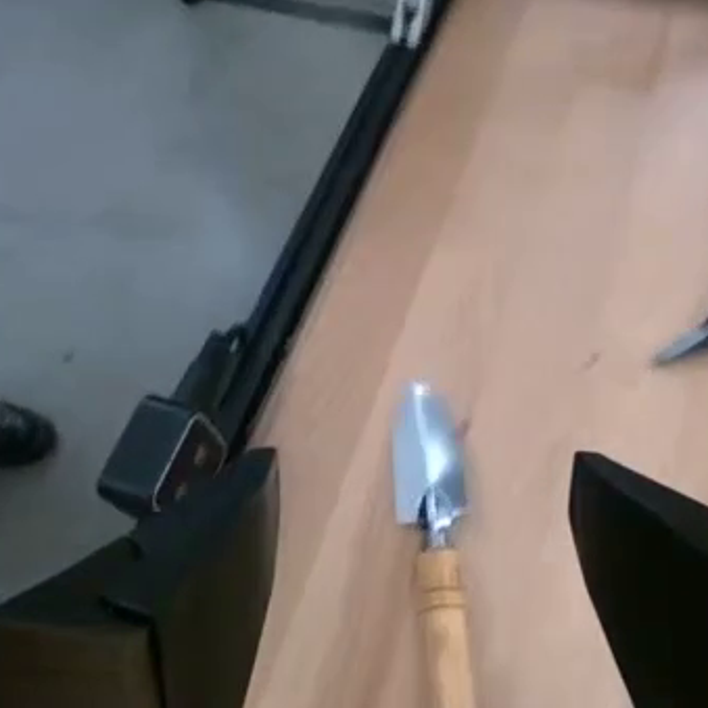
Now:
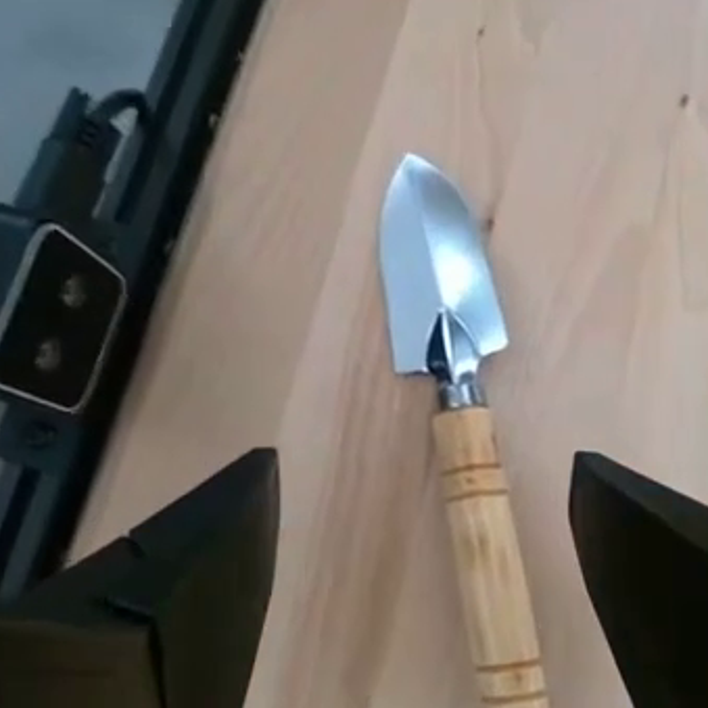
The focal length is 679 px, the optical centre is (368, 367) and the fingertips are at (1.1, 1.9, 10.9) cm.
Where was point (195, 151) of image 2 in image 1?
[272, 364]
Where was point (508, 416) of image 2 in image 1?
[469, 559]
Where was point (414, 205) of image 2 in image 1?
[415, 414]
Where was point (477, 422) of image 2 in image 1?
[447, 558]
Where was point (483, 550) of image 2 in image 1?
[445, 643]
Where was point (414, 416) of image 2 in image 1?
[405, 555]
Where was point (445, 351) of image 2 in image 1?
[430, 512]
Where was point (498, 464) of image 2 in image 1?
[459, 587]
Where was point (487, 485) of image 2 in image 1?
[451, 601]
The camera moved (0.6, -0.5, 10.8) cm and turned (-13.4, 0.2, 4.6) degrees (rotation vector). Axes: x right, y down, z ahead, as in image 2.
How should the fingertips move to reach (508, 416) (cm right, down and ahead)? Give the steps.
In image 1: (469, 559)
Lens distortion: small
Corrected for the turn = (469, 559) rotated by (13.4, -0.2, -4.6) degrees = (471, 387)
Disparity in x = 471 - 508 = -37 px
Pixels from centre = 471 - 368 = 103 px
Depth = (focal length × move right - pixels from centre × move ahead) / disparity = (679 × 0.6 - 103 × 10.8) / (-37) = (407.4 - 1112.4) / (-37) = -705 / (-37) = 19.1 cm
Right of the camera = (x - centre x) × depth / focal length = (508 - 368) × 19.1 / 679 = 3.9 cm
Down from the camera = (y - centre y) × depth / focal length = (416 - 367) × 19.1 / 679 = 1.4 cm
From the fingertips = (right, down, depth) - fingertips = (3.9, 1.4, 19.1) - (1.1, 1.9, 10.9) = (2.8, -0.5, 8.2) cm
Between the fingers? no
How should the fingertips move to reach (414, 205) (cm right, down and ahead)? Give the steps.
In image 1: (415, 414)
Lens distortion: small
Corrected for the turn = (415, 414) rotated by (13.4, -0.2, -4.6) degrees = (410, 250)
Disparity in y = 250 - 205 = 45 px
Pixels from centre = 250 - 367 = -117 px
Depth = (focal length × move down - pixels from centre × move ahead) / disparity = (679 × (-0.5) - (-117) × 10.8) / 45 = (-339.5 - (-1263.6)) / 45 = 924.1 / 45 = 20.5 cm
Right of the camera = (x - centre x) × depth / focal length = (414 - 368) × 20.5 / 679 = 1.4 cm
Down from the camera = (y - centre y) × depth / focal length = (205 - 367) × 20.5 / 679 = -4.9 cm
From the fingertips = (right, down, depth) - fingertips = (1.4, -4.9, 20.5) - (1.1, 1.9, 10.9) = (0.3, -6.8, 9.6) cm
Between the fingers? no
